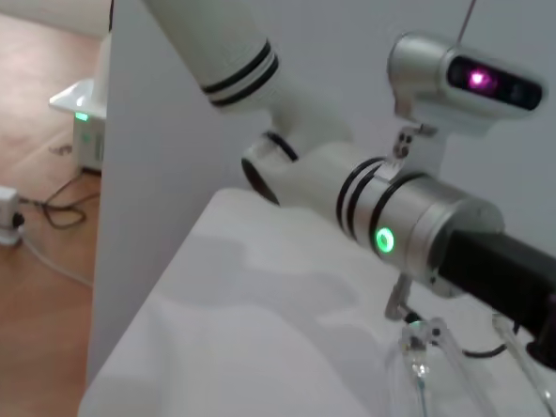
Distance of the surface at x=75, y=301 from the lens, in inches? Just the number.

55.1

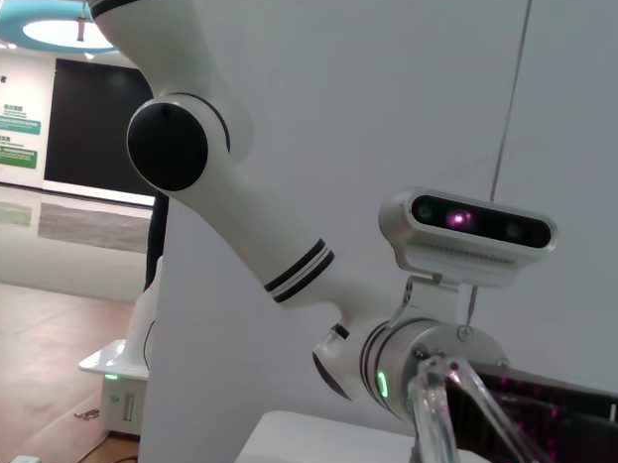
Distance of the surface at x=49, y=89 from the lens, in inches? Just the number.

209.0

